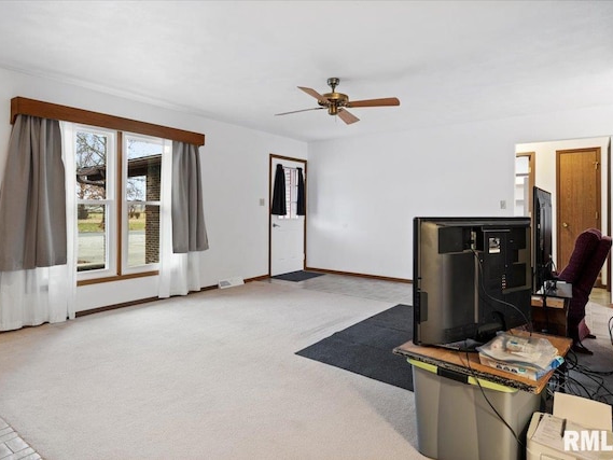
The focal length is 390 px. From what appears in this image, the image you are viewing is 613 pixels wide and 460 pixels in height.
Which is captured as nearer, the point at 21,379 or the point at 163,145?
the point at 21,379

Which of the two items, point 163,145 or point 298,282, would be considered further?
point 298,282

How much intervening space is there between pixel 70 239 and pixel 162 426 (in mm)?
2727

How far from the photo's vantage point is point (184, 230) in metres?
4.99

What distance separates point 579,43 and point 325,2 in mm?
2075

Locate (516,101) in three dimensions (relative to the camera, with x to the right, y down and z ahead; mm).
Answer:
(2494, -1523, 4571)

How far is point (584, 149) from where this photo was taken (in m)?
6.05

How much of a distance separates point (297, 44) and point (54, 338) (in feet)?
10.8

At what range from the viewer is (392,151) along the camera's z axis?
20.8 ft

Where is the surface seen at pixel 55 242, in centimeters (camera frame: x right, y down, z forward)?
(-251, 13, 385)

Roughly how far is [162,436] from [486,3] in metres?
3.16

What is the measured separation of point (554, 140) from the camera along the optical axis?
16.6 feet

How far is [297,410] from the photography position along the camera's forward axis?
2.24 metres

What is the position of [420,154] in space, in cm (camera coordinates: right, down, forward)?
(180, -119, 606)

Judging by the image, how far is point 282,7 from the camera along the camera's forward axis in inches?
98.7

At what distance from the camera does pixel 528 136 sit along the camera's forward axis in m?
5.16

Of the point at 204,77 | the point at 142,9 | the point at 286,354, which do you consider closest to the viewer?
the point at 142,9

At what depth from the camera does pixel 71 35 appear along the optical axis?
293 cm

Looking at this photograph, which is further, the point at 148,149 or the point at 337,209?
the point at 337,209

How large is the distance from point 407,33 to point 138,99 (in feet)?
10.6

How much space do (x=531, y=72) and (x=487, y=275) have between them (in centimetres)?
292

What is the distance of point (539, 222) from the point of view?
252cm

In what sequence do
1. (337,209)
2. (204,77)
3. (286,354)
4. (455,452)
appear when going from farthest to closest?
(337,209)
(204,77)
(286,354)
(455,452)
